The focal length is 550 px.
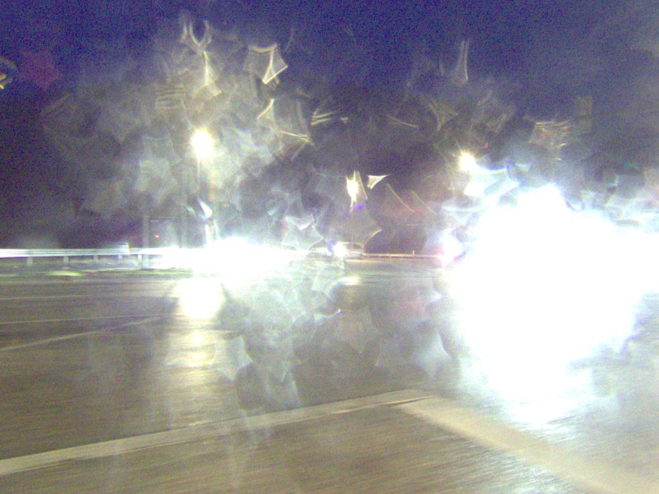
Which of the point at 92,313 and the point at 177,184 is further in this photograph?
the point at 177,184

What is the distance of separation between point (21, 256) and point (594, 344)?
82.5ft

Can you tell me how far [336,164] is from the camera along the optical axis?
80.1 feet

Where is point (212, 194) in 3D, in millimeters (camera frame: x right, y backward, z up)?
(-3917, -17853, 1673)

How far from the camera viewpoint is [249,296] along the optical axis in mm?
11341

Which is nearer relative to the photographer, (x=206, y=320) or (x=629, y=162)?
(x=206, y=320)

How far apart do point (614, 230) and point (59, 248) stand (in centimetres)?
2936

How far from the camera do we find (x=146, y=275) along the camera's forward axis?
15.6m

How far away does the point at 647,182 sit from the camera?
17.5 meters

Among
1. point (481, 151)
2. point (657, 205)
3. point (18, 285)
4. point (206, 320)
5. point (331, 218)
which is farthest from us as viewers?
point (481, 151)

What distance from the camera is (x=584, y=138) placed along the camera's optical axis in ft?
68.0

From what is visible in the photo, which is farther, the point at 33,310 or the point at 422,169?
the point at 422,169

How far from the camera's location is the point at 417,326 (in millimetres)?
8606

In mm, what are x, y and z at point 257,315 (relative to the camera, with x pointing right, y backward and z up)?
(-1205, -9027, -1098)

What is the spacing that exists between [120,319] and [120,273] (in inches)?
297

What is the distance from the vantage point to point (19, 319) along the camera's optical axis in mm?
7996

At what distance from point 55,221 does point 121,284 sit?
21.6 metres

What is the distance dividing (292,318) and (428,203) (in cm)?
2673

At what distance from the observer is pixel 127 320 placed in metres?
8.14

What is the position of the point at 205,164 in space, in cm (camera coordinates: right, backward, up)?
(-434, -1872, 277)

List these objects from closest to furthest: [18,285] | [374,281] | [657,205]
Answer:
[18,285] → [374,281] → [657,205]

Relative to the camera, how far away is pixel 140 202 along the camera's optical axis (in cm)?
1810

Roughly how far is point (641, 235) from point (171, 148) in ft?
50.4
